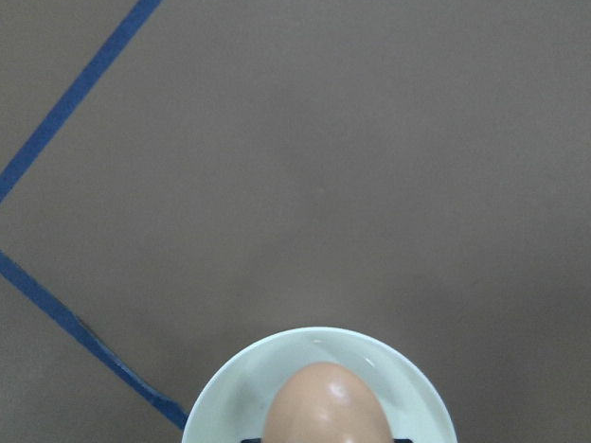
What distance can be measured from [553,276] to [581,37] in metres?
0.131

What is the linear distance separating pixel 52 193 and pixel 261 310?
13.2 cm

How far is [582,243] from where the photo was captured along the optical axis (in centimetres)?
23.6

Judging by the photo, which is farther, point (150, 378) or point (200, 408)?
point (150, 378)

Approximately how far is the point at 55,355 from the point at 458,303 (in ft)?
0.729

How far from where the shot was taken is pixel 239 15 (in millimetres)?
243

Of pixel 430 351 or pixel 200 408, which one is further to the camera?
pixel 430 351

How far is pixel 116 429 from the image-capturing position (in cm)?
24.0

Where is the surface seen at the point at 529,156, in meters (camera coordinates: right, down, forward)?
(0.127, -0.035, 0.239)

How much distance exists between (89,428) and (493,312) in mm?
230

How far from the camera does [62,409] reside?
0.790 ft

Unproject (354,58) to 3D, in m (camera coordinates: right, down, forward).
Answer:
(0.032, -0.089, 0.241)

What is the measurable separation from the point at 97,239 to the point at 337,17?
179 millimetres

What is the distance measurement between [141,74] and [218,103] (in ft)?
0.149

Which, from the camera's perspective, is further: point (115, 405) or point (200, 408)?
point (115, 405)

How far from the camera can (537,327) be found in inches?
9.27

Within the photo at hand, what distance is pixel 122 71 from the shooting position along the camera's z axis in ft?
0.799

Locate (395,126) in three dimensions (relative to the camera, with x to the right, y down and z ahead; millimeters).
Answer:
(54, -52, 240)

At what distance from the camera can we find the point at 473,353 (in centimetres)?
23.7

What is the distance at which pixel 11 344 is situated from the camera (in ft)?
0.794

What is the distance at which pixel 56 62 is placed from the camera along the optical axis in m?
0.244
